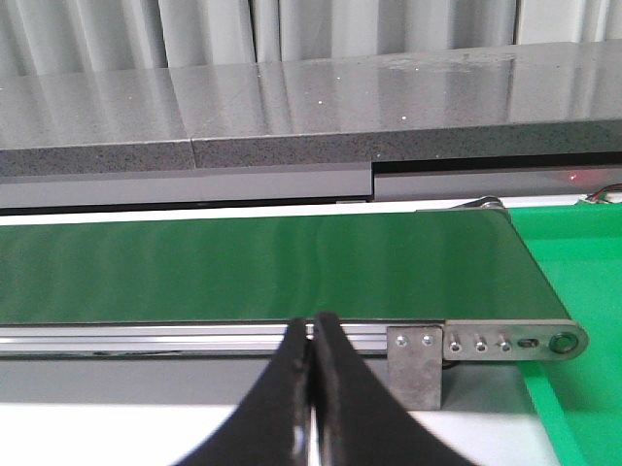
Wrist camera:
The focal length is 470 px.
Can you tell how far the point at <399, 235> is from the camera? ~14.9 inches
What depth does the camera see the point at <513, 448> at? ~11.2 inches
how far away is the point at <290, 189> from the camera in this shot ~24.1 inches
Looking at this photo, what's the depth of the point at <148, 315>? ~12.6 inches
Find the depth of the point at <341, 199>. ~24.1 inches
